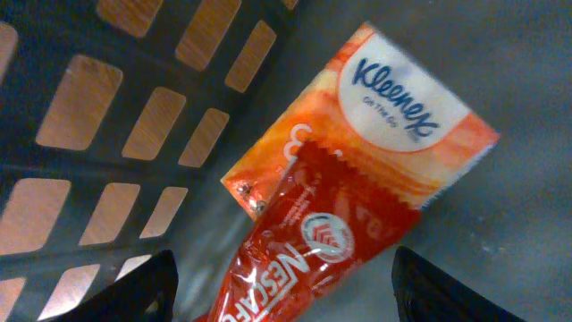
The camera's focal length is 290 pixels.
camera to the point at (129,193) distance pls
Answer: 10.0 cm
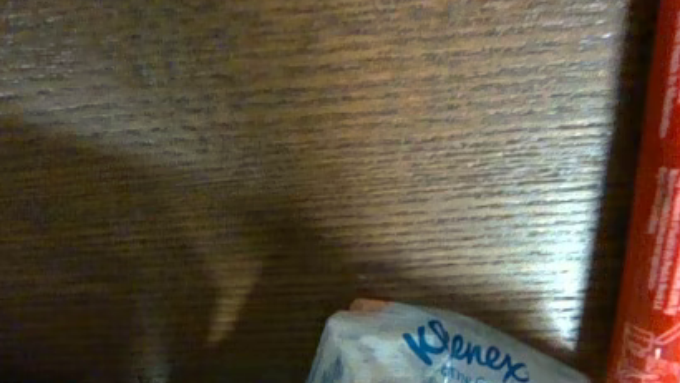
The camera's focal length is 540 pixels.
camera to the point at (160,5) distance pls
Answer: 8.1 cm
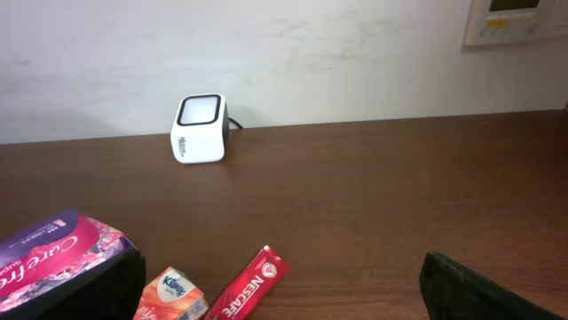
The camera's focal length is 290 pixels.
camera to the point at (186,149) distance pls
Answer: 49.6 cm
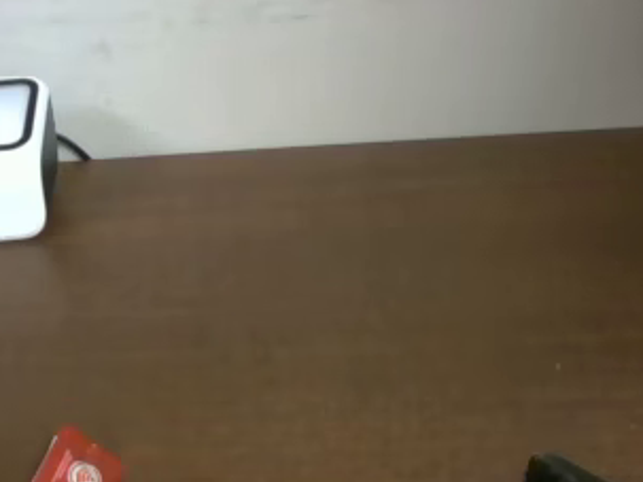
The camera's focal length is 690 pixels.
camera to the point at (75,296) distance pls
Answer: 42.1 cm
